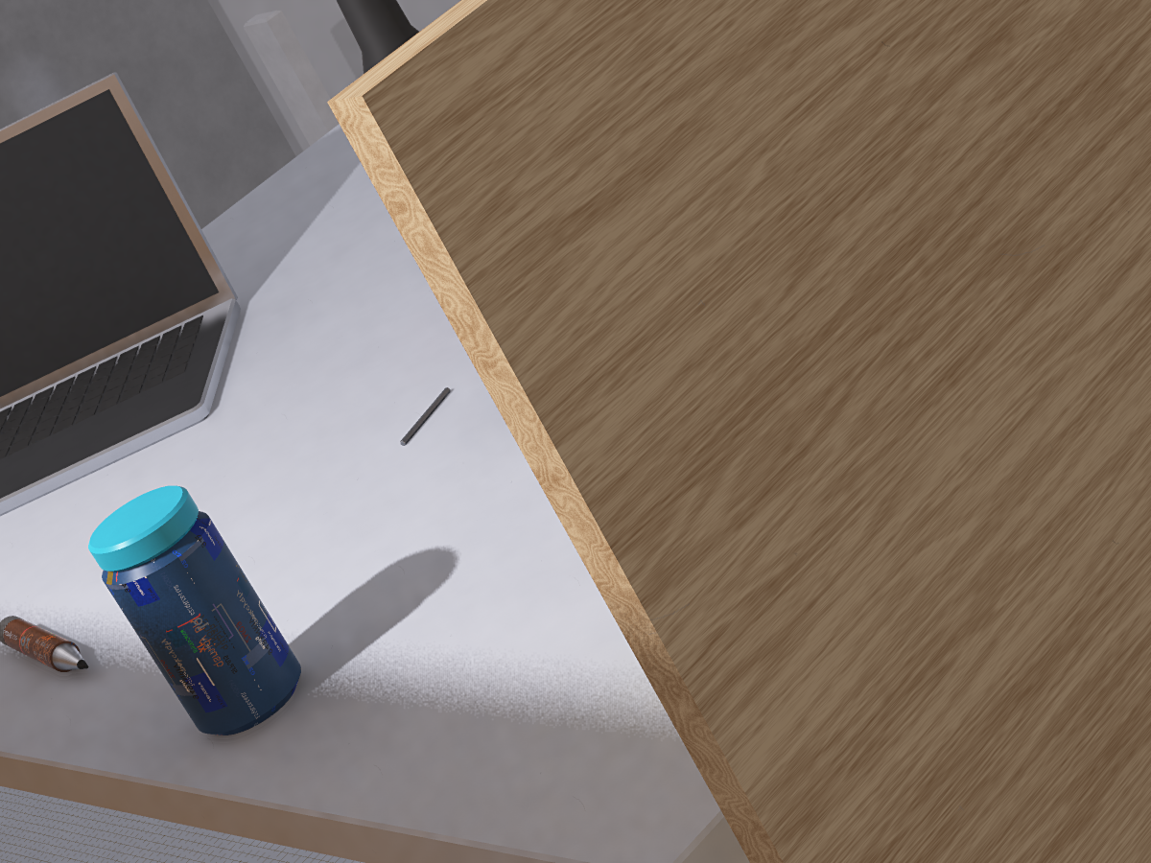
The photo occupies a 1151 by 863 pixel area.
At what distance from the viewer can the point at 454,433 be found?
1.619 m

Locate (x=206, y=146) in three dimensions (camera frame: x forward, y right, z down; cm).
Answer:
(413.8, -57.2, -44.3)

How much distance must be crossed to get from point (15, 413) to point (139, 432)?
0.220m

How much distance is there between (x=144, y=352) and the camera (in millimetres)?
2029

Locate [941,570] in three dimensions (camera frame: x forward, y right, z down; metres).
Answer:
(1.046, 0.144, 0.054)

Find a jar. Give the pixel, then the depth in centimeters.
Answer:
(195, 611), 136.1 centimeters

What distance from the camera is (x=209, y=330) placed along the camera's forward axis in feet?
6.570

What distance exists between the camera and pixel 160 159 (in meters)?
2.018

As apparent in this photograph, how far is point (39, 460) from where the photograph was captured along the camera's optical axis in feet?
6.303

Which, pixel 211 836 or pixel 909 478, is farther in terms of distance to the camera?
pixel 211 836

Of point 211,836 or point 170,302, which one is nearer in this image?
point 170,302

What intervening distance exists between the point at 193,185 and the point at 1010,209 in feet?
10.358

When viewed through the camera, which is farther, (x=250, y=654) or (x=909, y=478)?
(x=250, y=654)

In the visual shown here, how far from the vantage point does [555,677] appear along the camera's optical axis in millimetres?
1282

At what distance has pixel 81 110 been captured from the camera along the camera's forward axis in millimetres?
2010

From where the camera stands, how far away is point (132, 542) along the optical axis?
4.415 ft

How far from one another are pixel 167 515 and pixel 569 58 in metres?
0.503

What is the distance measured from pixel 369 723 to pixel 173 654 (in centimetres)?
11.5
